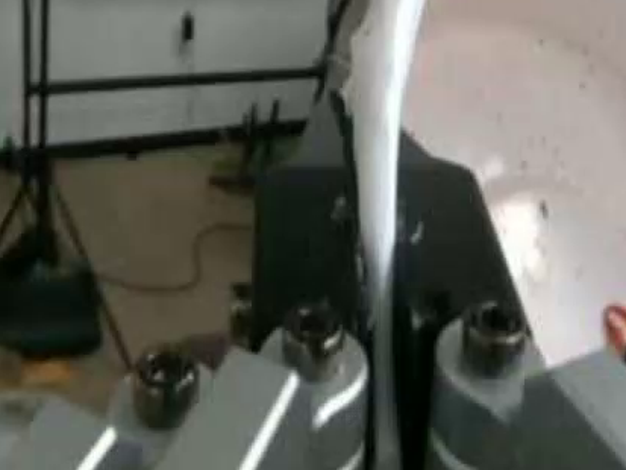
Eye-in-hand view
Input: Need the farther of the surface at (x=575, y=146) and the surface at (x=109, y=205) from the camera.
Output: surface at (x=109, y=205)
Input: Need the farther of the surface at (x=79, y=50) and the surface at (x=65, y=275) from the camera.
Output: surface at (x=79, y=50)
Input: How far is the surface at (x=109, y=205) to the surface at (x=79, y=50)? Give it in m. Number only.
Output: 0.5
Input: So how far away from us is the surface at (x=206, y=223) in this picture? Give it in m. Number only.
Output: 2.8
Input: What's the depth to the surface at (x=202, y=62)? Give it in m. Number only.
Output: 3.1
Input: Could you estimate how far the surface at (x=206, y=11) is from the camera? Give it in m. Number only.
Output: 3.0
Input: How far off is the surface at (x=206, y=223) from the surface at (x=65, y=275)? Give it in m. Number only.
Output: 0.7
